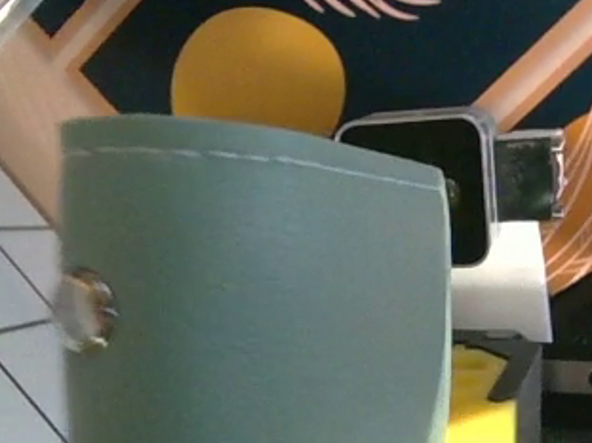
<question>the camera and the green leaf at pixel (257, 421) more than 4 cm apart?</question>
<answer>yes</answer>
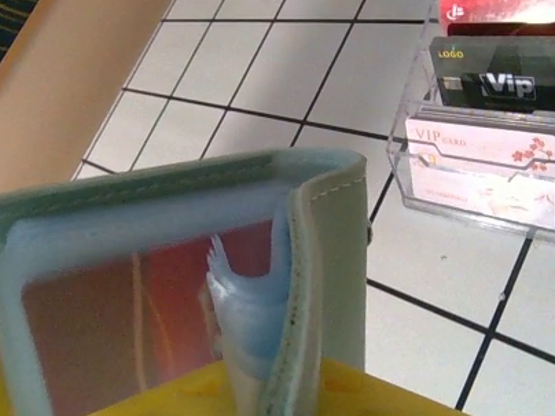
<question>the camera and the reddish card at pixel (128, 327) more than 5 cm apart?</question>
<answer>yes</answer>
